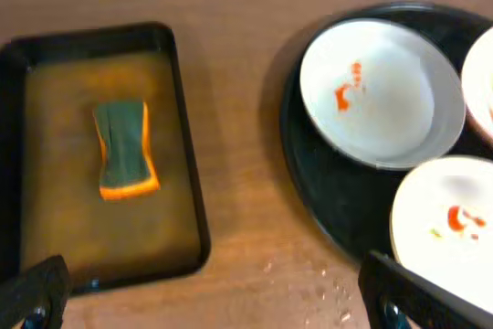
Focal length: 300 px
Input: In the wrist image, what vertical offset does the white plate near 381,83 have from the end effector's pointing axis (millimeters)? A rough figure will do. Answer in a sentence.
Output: To line the gripper up with the white plate near 381,83 in its own frame, it must move 5mm up.
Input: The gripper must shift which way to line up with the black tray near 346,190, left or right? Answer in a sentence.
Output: Relative to my fingers, the black tray near 346,190 is on my right.
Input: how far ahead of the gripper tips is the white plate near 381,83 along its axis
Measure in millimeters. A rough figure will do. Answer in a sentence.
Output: Ignoring sideways offset, the white plate near 381,83 is ahead of the fingertips along the tool axis by 291mm.
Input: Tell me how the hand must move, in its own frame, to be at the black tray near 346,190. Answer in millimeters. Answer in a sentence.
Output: The TCP reaches the black tray near 346,190 after a tool-frame translation of 138mm right, 89mm down and 198mm forward.
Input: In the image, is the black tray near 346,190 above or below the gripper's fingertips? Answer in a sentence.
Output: In the image, the black tray near 346,190 is above the gripper's fingertips.
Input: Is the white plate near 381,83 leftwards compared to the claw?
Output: no
